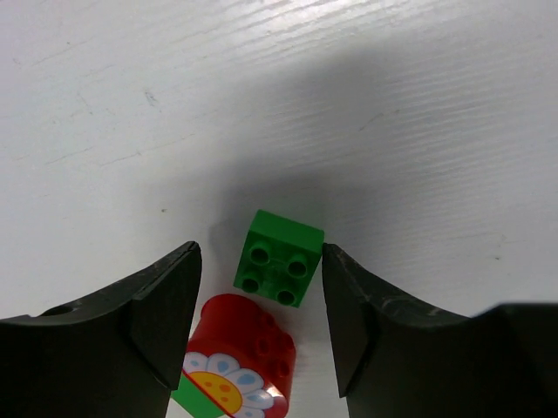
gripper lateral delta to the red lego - 9 mm left
